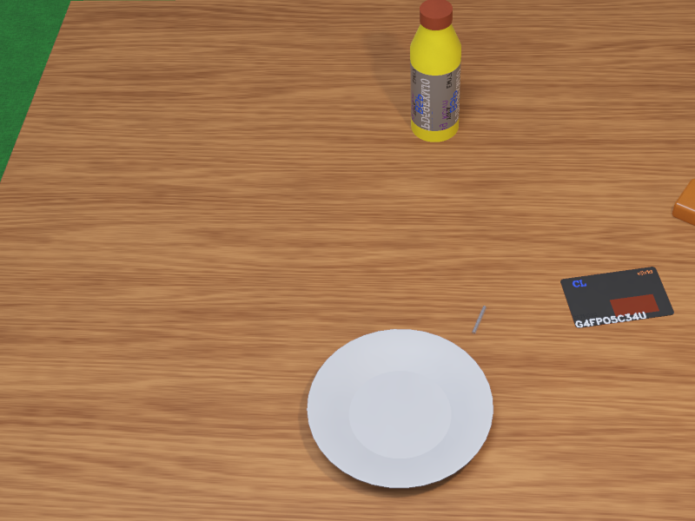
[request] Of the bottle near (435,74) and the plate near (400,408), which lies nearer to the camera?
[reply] the plate
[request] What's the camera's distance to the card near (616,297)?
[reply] around 91.0 cm
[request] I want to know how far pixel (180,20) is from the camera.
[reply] around 120.0 cm
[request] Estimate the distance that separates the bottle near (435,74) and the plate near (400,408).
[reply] around 32.5 cm
